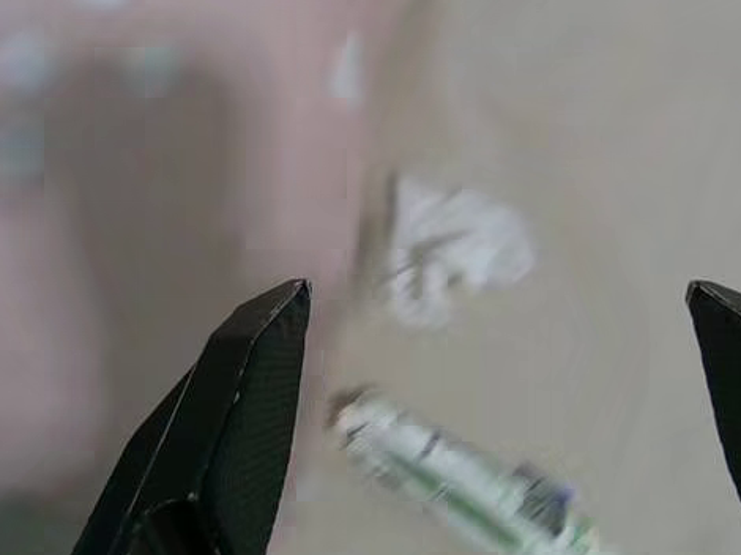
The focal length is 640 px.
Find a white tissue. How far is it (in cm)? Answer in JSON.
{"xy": [453, 238], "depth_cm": 28.5}
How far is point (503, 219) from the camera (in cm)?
29.5
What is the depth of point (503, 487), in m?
0.264
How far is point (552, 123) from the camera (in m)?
0.316
